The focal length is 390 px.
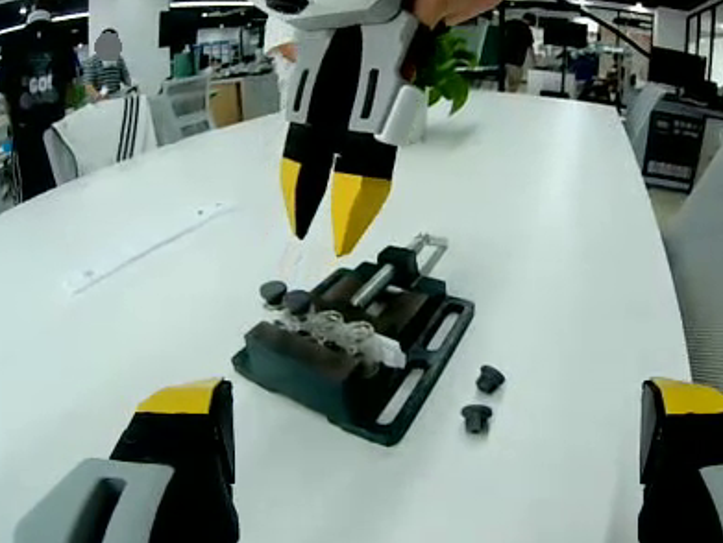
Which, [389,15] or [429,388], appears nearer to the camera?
[389,15]

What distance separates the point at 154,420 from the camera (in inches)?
3.32

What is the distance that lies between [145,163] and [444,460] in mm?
971

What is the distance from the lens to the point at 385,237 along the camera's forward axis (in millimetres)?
448

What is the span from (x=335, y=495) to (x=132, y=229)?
1.621 feet

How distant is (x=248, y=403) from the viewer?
254 millimetres

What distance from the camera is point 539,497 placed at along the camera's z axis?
172 millimetres

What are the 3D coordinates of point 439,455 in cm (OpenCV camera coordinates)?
(4.1, 10.9, 20.9)

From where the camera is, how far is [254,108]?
16.327 feet

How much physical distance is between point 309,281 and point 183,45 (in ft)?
13.730

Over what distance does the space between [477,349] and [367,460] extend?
12.1 centimetres

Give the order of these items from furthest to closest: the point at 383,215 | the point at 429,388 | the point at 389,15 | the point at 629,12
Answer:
the point at 629,12
the point at 383,215
the point at 429,388
the point at 389,15

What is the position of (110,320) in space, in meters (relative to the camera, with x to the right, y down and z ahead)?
(-0.257, 0.057, 0.337)

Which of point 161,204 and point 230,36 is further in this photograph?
point 230,36

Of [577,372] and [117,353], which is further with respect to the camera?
[117,353]

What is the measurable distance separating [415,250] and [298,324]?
0.145 m

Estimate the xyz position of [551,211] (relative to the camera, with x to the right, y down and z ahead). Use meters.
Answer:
(0.254, -0.078, 0.478)

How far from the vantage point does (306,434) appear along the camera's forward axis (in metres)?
0.231

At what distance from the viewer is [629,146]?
766mm

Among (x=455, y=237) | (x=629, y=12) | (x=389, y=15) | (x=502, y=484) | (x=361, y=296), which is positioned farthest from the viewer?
(x=629, y=12)

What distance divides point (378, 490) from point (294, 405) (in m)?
0.084

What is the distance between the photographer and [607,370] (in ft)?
0.782

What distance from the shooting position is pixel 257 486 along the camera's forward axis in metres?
0.199
